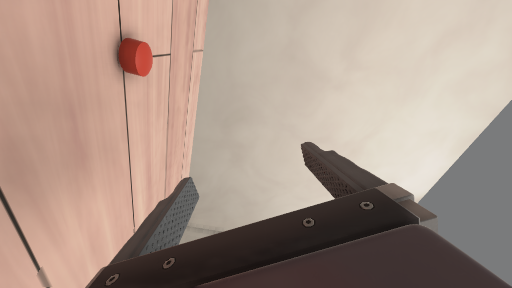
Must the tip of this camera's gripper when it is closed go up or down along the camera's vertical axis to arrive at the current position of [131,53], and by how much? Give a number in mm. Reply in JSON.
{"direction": "up", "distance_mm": 118}

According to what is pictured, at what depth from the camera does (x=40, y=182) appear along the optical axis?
0.14m

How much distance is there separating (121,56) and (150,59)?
3.0 centimetres

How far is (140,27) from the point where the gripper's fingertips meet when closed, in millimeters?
209

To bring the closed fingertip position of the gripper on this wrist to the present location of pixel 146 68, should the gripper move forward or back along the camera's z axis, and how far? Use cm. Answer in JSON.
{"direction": "forward", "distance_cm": 2.3}

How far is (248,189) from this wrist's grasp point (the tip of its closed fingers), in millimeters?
1439

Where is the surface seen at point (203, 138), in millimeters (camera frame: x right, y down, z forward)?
(-381, -40, 1343)

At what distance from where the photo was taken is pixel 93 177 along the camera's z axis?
194 millimetres

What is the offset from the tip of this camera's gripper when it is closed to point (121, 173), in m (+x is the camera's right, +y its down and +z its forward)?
(-0.171, 0.012, 0.061)

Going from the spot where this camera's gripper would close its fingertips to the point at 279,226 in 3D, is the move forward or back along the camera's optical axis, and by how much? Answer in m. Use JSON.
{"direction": "back", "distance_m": 0.117}

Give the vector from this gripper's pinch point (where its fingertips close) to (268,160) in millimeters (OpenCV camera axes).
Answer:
(104, 102, 1257)

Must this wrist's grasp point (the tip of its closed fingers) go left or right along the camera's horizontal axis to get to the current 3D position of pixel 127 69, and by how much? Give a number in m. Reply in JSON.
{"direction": "left", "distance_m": 0.129}

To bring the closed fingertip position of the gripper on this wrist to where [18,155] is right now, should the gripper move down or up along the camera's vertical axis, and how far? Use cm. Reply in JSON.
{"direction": "up", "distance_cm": 1.9}

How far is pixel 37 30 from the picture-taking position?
0.377 ft

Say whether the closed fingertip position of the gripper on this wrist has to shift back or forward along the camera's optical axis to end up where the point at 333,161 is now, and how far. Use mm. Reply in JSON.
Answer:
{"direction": "back", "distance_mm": 60}

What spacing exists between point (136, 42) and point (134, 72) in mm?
30

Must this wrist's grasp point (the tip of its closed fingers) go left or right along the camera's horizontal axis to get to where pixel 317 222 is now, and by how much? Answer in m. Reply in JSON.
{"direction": "right", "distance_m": 0.028}

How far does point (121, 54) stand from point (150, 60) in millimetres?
30

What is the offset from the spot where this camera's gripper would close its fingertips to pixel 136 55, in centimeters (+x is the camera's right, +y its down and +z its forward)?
(-11.4, -11.6, 0.4)

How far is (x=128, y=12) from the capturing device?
191mm
